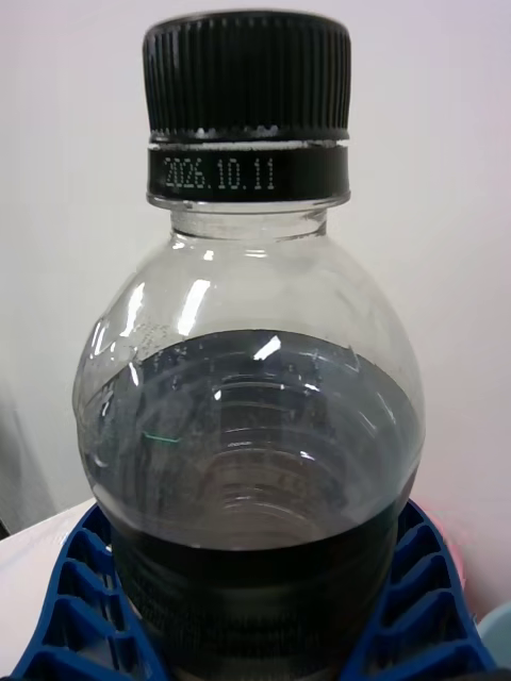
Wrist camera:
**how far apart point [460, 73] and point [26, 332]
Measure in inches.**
41.3

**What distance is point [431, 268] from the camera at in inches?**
12.1

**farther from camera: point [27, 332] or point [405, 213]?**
point [27, 332]

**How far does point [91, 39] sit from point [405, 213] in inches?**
20.3

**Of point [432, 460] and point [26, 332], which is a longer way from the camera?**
point [26, 332]

